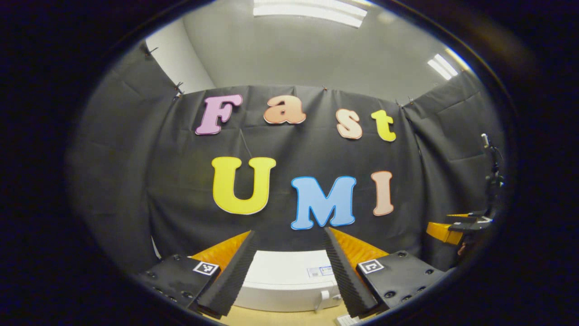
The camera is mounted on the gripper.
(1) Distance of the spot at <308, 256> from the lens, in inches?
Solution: 19.9 in
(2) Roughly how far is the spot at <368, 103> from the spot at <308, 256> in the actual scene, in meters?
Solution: 1.298 m
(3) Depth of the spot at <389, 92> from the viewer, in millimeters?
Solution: 1850 mm
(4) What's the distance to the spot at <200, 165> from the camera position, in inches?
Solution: 27.4 in
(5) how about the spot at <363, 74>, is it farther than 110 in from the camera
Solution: no
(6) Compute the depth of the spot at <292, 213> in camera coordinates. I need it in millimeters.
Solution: 691 mm
